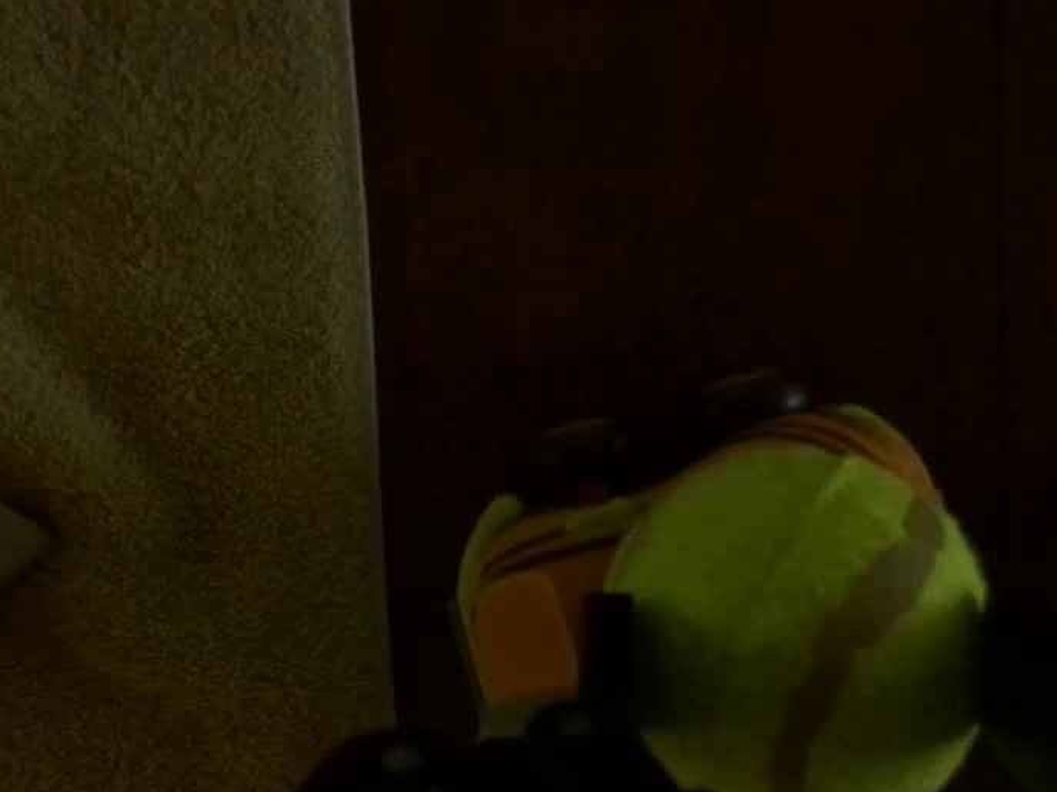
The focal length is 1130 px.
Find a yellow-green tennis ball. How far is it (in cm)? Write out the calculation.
Position in the image: (797, 572)
Opposite edges: (654, 679), (984, 598)
Span in the image = √((984 - 654)² + (679 - 598)²) = 340 px
True span ≈ 5.1 cm
Depth = focal length × true span / span in the image = 1130 × 5.1 / 340 = 16.9 cm
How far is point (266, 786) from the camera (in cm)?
28.9
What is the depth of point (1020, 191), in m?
0.297
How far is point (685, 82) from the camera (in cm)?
28.7
